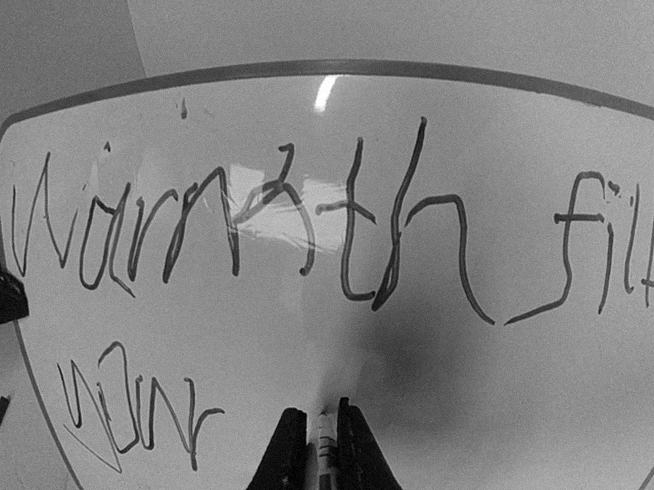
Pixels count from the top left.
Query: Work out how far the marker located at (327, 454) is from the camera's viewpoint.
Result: The camera is 7.4 cm from the marker located at (327, 454).
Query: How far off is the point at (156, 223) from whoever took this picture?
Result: 13.4 cm from the camera.
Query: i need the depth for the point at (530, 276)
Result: Estimated at 11.5 cm.
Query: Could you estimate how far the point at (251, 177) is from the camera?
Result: Roughly 12.4 cm from the viewpoint.
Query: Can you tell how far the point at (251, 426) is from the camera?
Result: It's 14.7 cm away.
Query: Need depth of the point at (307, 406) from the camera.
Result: Looks like 14.0 cm.
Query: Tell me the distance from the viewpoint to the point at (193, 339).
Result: Looks like 14.2 cm.
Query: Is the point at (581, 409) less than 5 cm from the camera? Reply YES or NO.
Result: NO
